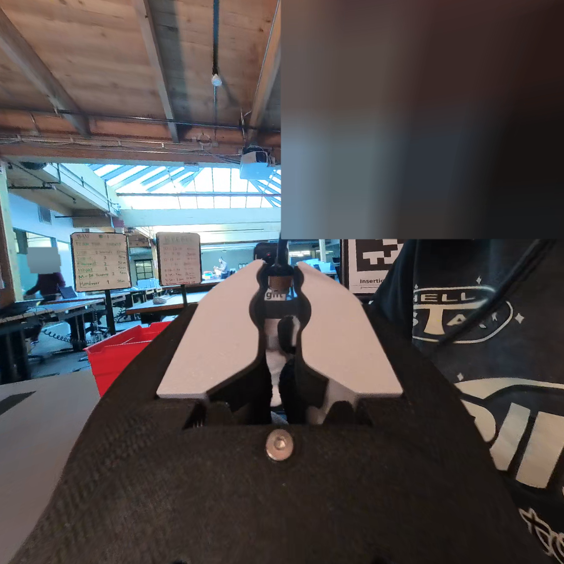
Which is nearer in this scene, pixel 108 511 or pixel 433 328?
pixel 108 511

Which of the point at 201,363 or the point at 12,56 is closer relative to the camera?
the point at 201,363

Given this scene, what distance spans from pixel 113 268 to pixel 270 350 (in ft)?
4.734

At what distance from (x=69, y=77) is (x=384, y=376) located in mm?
4485

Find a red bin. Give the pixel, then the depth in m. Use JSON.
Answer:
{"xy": [122, 357], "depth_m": 0.426}

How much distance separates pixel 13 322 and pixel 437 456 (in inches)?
122.55

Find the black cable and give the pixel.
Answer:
(282, 247)

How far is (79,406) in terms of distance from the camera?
1.382 ft

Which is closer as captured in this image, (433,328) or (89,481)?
(89,481)

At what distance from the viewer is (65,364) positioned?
2912 mm

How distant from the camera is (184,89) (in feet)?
10.281

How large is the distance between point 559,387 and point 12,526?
0.467 meters

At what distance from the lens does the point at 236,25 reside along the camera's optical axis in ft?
7.843

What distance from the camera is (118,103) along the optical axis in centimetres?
328.9

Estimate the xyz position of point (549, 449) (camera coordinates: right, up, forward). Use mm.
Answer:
(197, -124, 175)

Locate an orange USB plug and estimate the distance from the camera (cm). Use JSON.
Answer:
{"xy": [279, 280], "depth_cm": 12.9}

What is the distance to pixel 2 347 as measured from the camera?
228.1 centimetres

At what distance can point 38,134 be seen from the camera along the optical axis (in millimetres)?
3374

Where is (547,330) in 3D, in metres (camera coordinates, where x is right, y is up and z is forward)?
(0.204, -0.037, 0.181)

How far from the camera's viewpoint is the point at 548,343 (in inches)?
7.10
